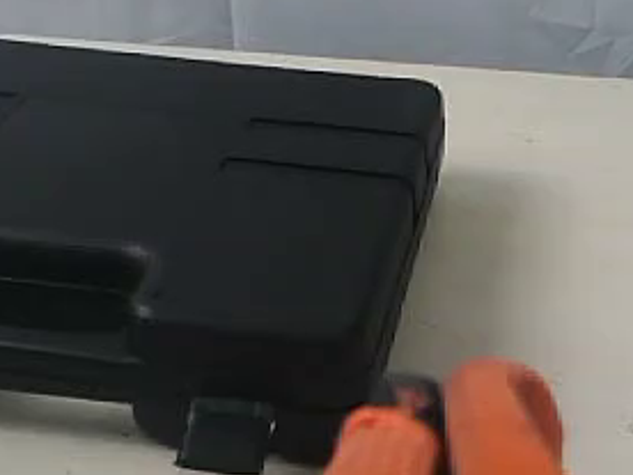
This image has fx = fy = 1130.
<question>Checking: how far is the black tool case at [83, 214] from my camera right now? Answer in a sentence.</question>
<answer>The range from the camera to the black tool case at [83, 214] is 41 centimetres.</answer>
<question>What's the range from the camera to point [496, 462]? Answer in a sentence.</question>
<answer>From the viewpoint of this photo, point [496, 462] is 9 centimetres away.</answer>
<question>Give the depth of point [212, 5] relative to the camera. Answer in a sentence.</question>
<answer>Along the camera's viewing axis, point [212, 5] is 79 centimetres out.</answer>
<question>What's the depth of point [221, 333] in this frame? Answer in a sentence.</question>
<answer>The distance between the lens and point [221, 333] is 36 centimetres.</answer>
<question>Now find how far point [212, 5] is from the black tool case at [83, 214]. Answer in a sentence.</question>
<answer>Measured point to point, the black tool case at [83, 214] and point [212, 5] are 40 centimetres apart.</answer>
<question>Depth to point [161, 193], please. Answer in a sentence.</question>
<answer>Point [161, 193] is at a depth of 42 centimetres.</answer>
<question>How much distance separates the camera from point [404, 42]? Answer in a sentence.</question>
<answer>Point [404, 42] sits 75 centimetres from the camera.</answer>
